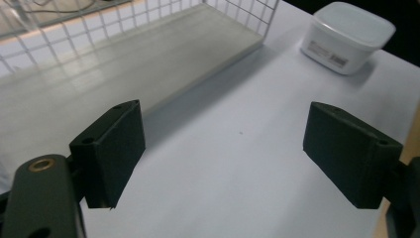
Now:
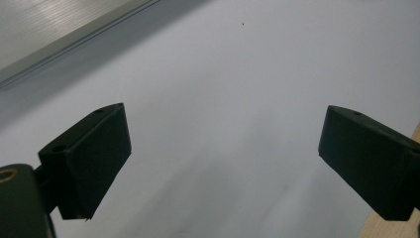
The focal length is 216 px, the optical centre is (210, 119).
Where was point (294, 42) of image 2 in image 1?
[282, 155]
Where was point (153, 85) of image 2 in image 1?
[170, 195]
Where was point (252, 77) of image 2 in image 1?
[250, 190]
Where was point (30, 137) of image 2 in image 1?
out of view
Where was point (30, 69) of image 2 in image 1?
hidden
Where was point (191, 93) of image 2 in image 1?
[202, 205]
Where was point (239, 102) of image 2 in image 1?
[241, 216]
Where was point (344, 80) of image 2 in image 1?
[319, 195]
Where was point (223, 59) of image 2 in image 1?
[227, 169]
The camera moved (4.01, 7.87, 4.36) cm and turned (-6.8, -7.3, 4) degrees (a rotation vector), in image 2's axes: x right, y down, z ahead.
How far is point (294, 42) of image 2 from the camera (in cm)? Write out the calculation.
In image 1: (282, 155)
Lens distortion: small
Corrected for the turn = (282, 155) rotated by (6.8, 7.3, -4) degrees = (315, 124)
Disparity in y = 124 - 42 = 82 px
Pixels from centre = 124 - 119 = 5 px
Depth = (focal length * move down - pixels from centre * move ahead) / disparity = (216 * 7.87 - 5 * 4.36) / 82 = (1699.92 - 21.8) / 82 = 1678.12 / 82 = 20.5 cm
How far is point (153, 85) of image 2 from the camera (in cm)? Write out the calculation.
In image 1: (170, 195)
Lens distortion: small
Corrected for the turn = (170, 195) rotated by (6.8, 7.3, -4) degrees = (203, 168)
Disparity in y = 168 - 85 = 83 px
Pixels from centre = 168 - 119 = 49 px
Depth = (focal length * move down - pixels from centre * move ahead) / disparity = (216 * 7.87 - 49 * 4.36) / 83 = (1699.92 - 213.64) / 83 = 1486.28 / 83 = 17.9 cm
